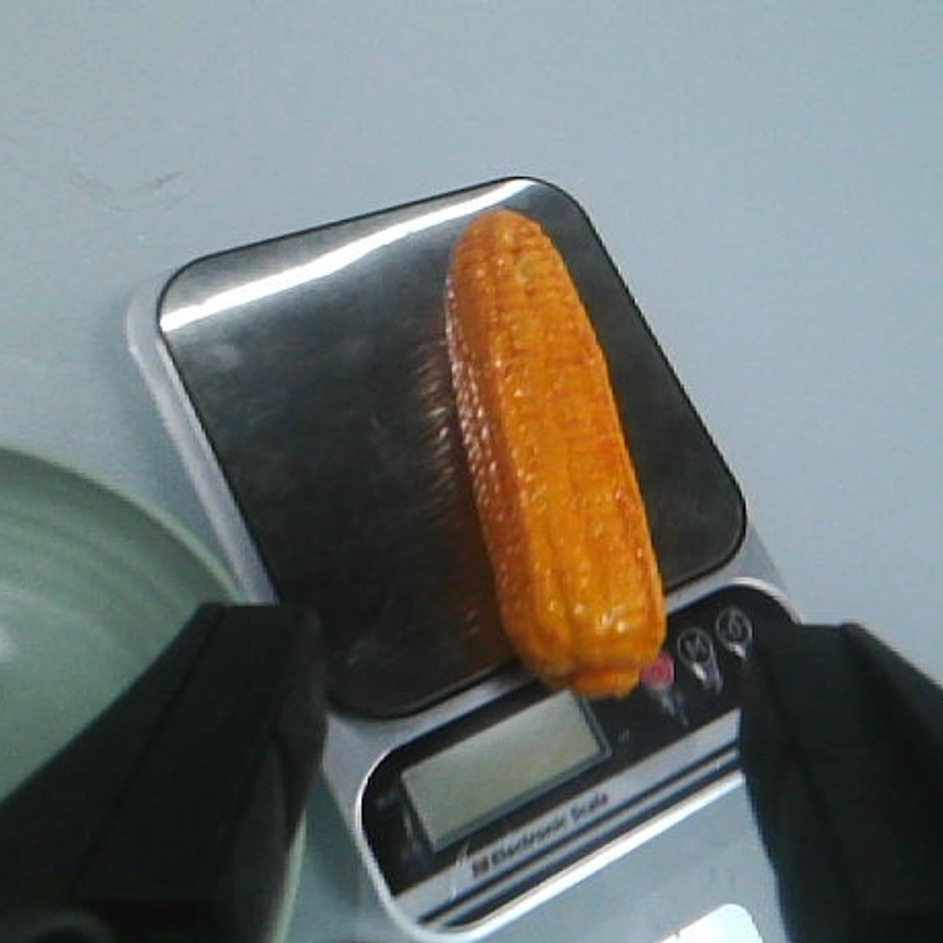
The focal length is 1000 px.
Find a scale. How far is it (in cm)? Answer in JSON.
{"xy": [489, 789], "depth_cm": 26.2}
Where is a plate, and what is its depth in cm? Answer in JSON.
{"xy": [38, 586], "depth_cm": 26.4}
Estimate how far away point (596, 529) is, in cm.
23.9
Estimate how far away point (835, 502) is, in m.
0.35
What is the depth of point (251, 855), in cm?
8.2
